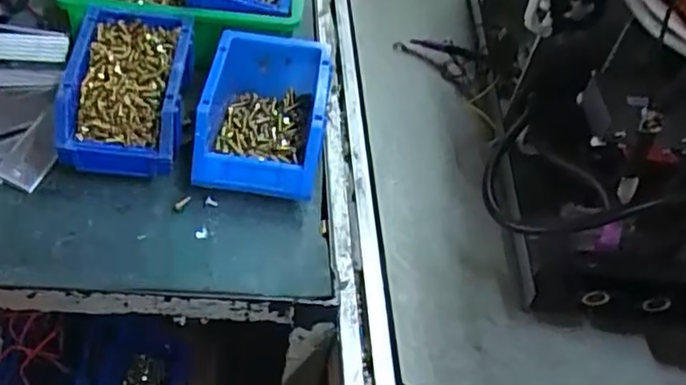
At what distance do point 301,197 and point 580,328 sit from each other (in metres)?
0.256

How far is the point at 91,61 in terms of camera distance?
54.7 cm

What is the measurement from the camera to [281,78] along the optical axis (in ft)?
2.032

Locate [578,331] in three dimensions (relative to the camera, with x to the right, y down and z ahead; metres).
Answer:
(0.192, 0.115, 0.544)

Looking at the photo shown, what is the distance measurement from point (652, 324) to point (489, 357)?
12.7cm

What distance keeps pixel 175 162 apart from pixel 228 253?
98mm

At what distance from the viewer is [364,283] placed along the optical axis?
548 mm

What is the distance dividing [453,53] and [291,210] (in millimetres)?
331

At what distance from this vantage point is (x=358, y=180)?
0.620 m

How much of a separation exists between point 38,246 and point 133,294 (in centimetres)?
9.0

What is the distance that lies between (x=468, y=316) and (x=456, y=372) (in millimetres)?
56

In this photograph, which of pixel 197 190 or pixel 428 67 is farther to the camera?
pixel 428 67

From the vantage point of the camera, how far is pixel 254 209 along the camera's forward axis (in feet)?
1.810

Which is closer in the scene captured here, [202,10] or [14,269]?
[14,269]

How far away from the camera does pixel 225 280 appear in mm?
499

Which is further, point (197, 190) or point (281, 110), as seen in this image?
point (281, 110)

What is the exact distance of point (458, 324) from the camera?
21.11 inches

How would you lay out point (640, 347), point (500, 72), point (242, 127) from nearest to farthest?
point (640, 347) < point (242, 127) < point (500, 72)

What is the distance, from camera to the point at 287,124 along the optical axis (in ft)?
1.980

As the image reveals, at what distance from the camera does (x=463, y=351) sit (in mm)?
521

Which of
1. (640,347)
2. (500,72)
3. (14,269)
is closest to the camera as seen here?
(14,269)

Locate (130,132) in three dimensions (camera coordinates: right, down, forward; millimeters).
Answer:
(-184, -52, 525)

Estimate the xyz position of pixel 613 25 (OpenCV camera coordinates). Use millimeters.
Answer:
(240, -149, 597)
